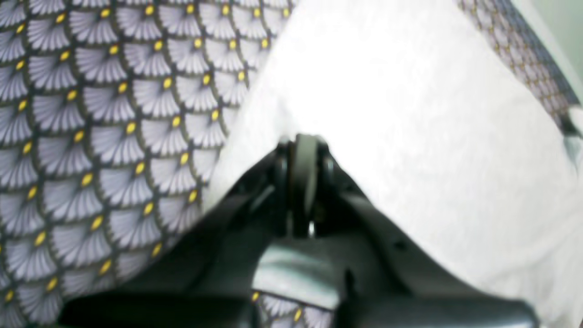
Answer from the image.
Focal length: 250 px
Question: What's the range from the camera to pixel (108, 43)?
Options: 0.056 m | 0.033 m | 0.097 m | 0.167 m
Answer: 0.167 m

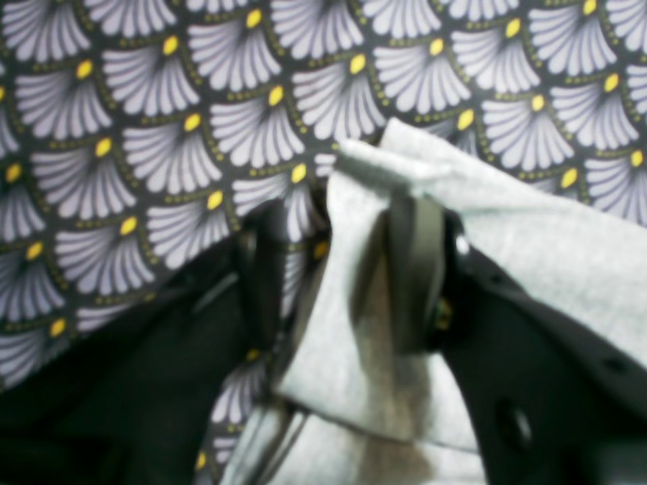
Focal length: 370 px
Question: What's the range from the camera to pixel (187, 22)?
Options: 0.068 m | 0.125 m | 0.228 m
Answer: 0.125 m

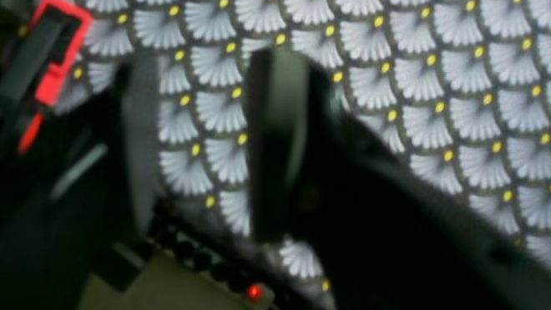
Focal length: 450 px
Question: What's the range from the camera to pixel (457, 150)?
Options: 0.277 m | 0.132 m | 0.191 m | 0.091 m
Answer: 0.277 m

